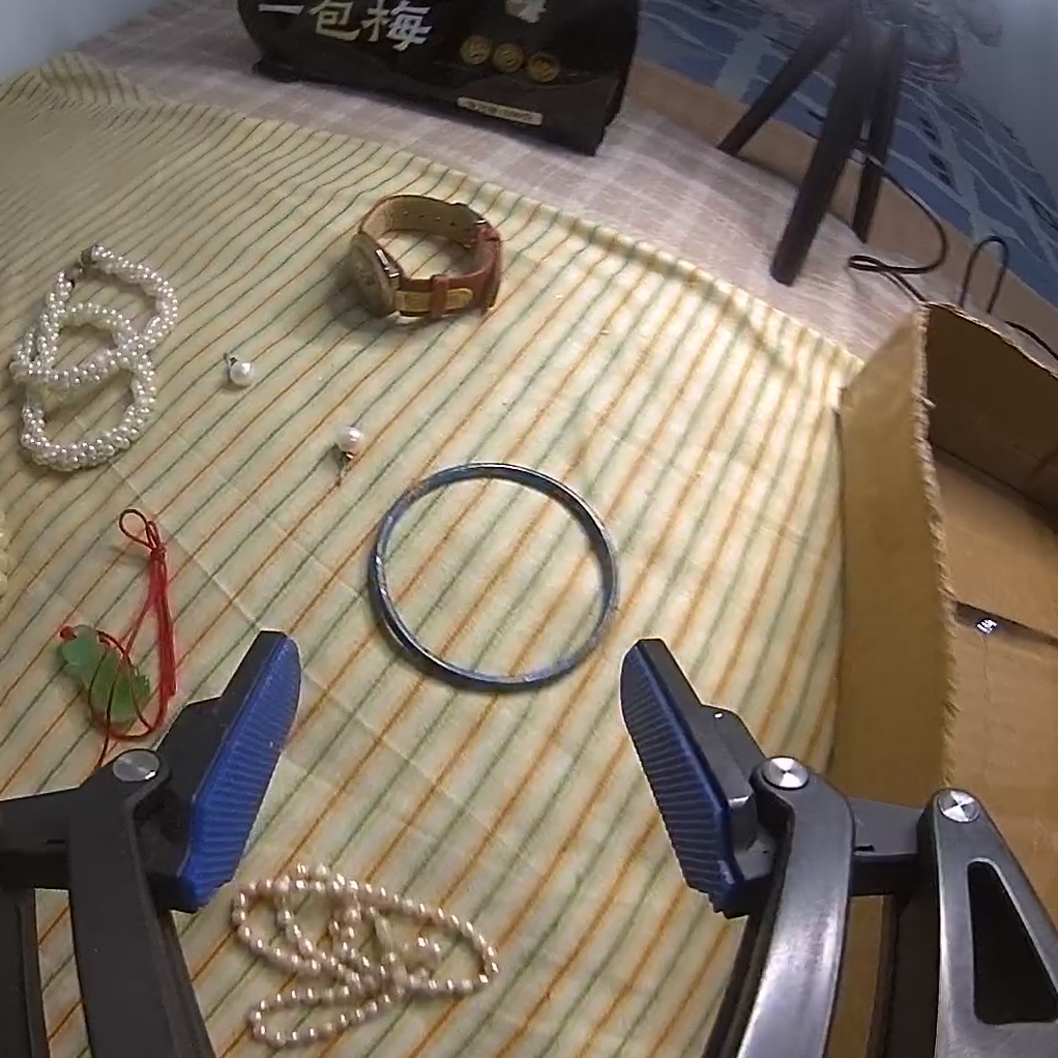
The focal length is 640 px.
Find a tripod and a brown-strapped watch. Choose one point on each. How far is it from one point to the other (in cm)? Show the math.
Tripod: pixel (873, 57), depth ≈ 21.0 cm
Brown-strapped watch: pixel (389, 290), depth ≈ 21.8 cm
Difference in the image plane ≈ 26.6 cm
Depth difference = 21.8 - 21.0 = 0.8 cm
Straight-line distance = √(difference in the image plane² + depth difference²) = √(26.6² + 0.8²) = 26.6 cm
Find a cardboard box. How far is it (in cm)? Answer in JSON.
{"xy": [976, 673], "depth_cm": 17.0}
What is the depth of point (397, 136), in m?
0.301
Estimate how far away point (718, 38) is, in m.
0.542
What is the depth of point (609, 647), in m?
0.172
